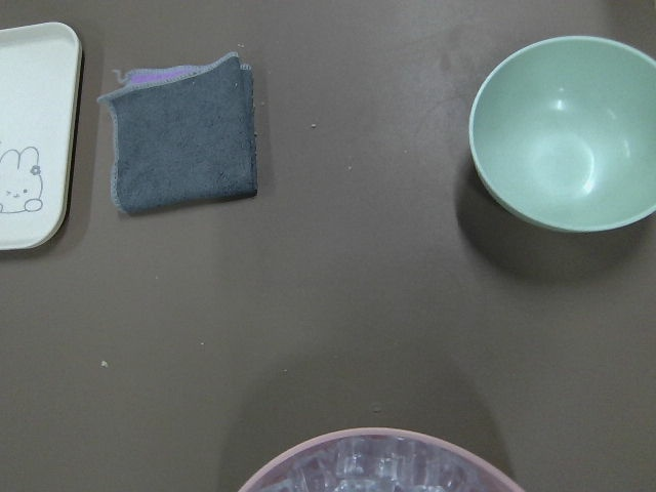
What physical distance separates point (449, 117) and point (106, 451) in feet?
1.22

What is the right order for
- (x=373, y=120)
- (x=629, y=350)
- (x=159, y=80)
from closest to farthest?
(x=629, y=350), (x=373, y=120), (x=159, y=80)

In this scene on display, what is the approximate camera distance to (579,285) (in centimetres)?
33.2

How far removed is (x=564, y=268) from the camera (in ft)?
1.10

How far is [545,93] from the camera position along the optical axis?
0.34m

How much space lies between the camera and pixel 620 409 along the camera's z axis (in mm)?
310

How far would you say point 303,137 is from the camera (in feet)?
1.29

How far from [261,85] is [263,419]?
274 millimetres

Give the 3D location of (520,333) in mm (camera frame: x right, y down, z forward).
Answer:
(133, 62, 331)

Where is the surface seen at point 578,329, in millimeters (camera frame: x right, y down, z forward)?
(171, 58, 325)

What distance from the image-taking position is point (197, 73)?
1.358ft

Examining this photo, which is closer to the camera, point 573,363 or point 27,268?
point 573,363

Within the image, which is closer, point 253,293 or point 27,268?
point 253,293

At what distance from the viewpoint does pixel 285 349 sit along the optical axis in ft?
1.17

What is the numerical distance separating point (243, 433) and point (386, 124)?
26.2 cm

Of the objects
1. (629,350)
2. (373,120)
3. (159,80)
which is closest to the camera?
(629,350)

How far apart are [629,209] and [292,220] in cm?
23.4

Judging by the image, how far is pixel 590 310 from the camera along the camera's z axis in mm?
327

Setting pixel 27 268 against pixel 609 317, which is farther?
pixel 27 268

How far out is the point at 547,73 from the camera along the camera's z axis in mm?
333

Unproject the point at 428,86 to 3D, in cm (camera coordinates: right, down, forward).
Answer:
(8.1, -12.8, 38.5)

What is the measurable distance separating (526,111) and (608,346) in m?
0.17

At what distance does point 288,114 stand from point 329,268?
0.14 meters
